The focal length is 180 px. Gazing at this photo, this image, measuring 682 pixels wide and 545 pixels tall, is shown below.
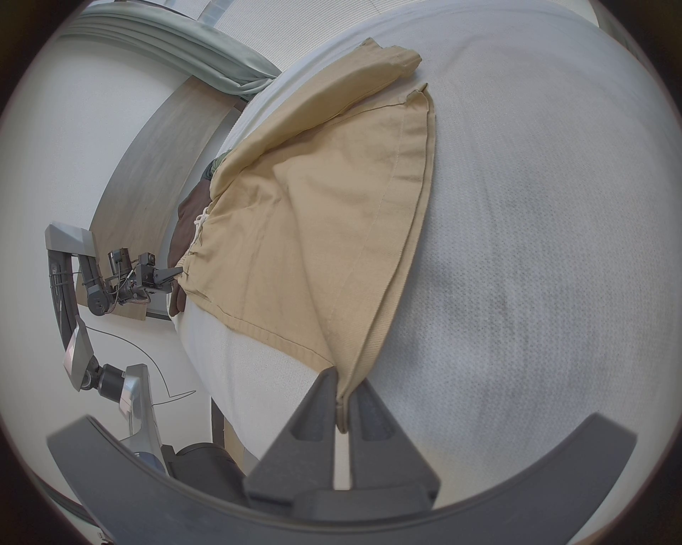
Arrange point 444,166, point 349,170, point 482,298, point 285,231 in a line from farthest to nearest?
point 285,231, point 349,170, point 444,166, point 482,298

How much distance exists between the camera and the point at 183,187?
0.72 metres

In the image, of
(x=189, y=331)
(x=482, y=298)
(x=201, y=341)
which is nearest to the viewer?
(x=482, y=298)

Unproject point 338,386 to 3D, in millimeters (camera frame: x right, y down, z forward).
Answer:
(-1, 51, 75)

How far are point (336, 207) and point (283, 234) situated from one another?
7.6cm

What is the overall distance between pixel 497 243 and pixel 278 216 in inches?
7.54

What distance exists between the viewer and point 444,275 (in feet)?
0.28

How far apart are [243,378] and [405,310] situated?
0.592 ft

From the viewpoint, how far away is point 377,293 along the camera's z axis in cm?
8.9

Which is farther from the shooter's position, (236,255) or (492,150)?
(236,255)

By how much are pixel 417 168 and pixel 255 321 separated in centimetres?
19.1

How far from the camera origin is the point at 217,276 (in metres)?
0.24

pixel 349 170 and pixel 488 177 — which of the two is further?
pixel 349 170

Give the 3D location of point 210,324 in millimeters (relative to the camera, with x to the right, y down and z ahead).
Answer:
(-207, 81, 250)

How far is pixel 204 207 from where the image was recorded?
1.288 ft

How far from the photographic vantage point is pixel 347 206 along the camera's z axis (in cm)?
11.9

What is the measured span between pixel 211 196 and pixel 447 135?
374 millimetres

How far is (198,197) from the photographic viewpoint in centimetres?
44.2

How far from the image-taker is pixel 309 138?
18.9cm

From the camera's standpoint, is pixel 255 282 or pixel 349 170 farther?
pixel 255 282

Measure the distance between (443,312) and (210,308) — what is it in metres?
0.29

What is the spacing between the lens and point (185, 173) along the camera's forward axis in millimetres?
721

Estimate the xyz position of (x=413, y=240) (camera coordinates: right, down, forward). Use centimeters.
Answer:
(3.9, -1.8, 9.4)
